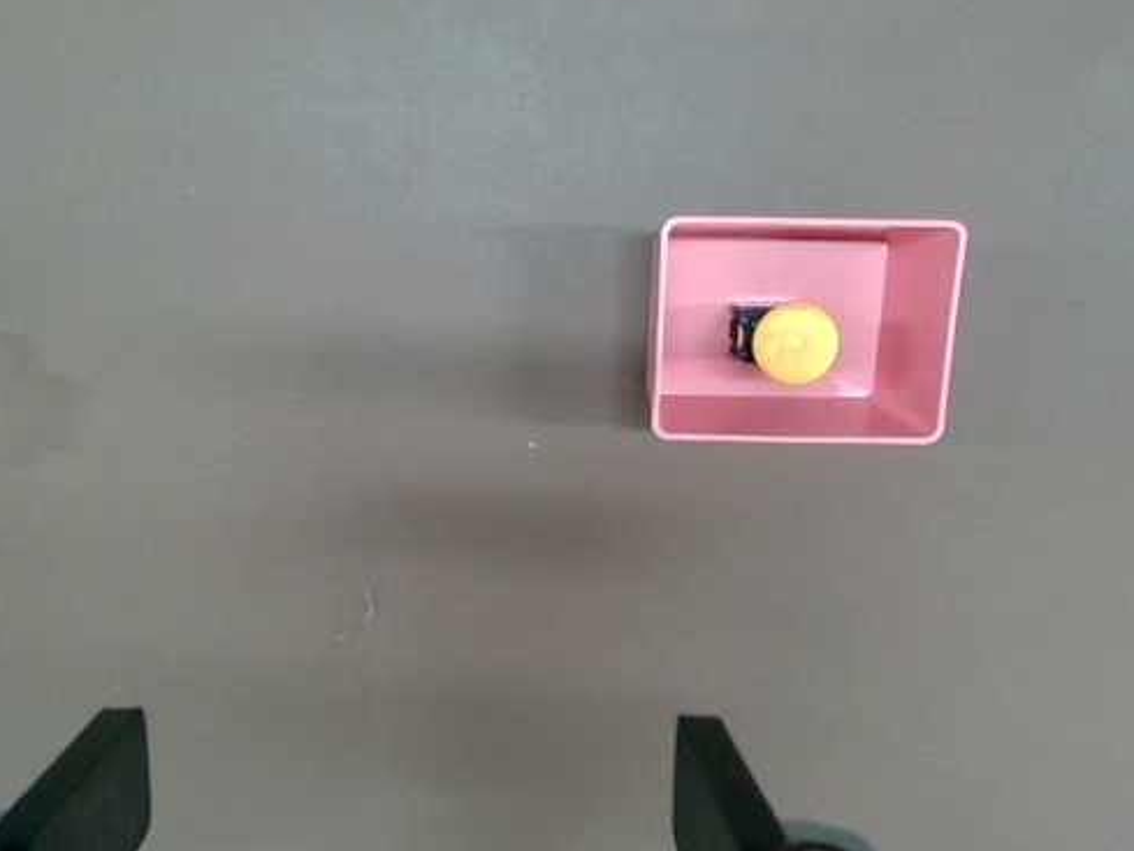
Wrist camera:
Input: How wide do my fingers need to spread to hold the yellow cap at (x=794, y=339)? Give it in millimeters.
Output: Around 40 mm across.
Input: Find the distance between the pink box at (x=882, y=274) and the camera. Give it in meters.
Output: It's 0.49 m away.
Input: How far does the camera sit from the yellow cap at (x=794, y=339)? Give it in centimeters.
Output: Close to 42 cm.
